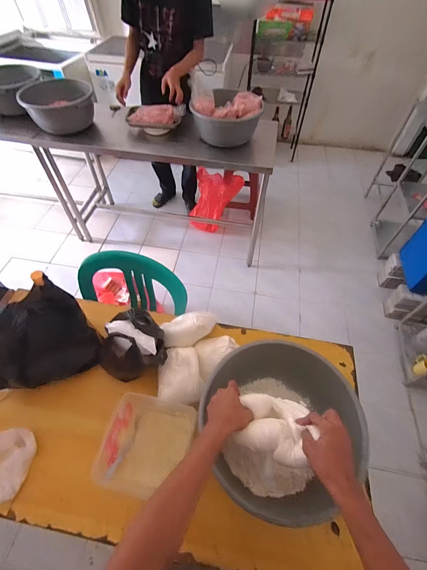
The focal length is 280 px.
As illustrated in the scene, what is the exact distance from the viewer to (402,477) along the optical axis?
1462mm

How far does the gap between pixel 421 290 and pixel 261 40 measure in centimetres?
221.8

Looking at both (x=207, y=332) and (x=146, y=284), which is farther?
(x=146, y=284)

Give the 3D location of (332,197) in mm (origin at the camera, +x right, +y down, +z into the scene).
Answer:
(1067, -780, 2470)

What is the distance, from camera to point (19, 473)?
0.669m

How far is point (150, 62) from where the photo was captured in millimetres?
1556

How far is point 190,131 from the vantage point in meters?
1.519

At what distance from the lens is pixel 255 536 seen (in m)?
0.631

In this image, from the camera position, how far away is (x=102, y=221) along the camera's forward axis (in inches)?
88.54

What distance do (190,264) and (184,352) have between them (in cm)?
128.4

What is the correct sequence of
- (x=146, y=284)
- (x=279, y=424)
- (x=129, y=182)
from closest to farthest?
(x=279, y=424) < (x=146, y=284) < (x=129, y=182)

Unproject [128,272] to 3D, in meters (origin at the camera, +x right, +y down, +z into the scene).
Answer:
(-0.313, -0.045, 1.014)

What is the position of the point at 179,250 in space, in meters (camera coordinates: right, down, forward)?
(-0.259, -0.259, 2.089)

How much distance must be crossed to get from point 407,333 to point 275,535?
58.63 inches

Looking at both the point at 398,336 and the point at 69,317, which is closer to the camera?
the point at 69,317

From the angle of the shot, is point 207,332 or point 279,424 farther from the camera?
point 207,332

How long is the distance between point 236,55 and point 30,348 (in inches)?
106.23

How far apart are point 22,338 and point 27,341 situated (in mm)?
17

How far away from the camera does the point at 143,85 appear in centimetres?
166.0

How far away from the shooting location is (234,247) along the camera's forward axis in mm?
2105

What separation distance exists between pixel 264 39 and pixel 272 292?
2.020m

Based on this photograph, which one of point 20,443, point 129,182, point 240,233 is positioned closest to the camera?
point 20,443

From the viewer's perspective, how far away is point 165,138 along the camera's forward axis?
158.4cm
